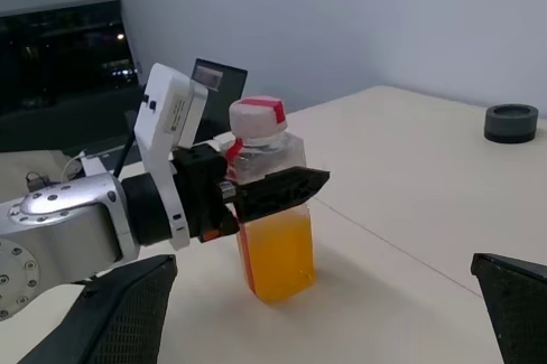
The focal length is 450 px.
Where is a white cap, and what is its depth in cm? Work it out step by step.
Location: (257, 117)
Edge pixels: (230, 121), (284, 113)
Apparent span = √((284 - 230)² + (121 - 113)²) = 55 px
Actual span ≈ 3.7 cm
Distance from the camera = focal length · actual span / apparent span = 450 · 3.7 / 55 = 30.3 cm
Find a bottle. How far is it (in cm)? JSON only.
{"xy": [277, 242], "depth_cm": 34.5}
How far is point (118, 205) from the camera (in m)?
0.266
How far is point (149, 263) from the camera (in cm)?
9.1
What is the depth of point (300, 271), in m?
0.369
